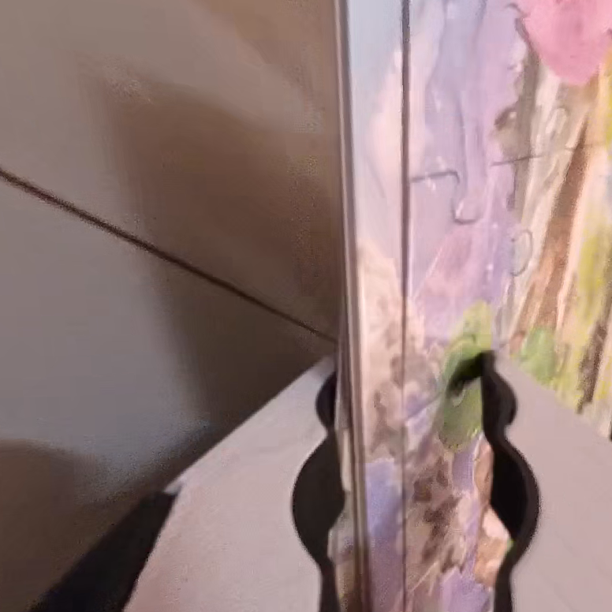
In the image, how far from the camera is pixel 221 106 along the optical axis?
33.0 centimetres

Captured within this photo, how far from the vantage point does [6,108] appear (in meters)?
0.22

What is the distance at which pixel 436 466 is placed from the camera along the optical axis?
0.14 meters

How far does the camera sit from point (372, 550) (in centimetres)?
12.1

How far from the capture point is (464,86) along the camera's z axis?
4.68 inches

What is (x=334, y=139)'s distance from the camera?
0.43 m
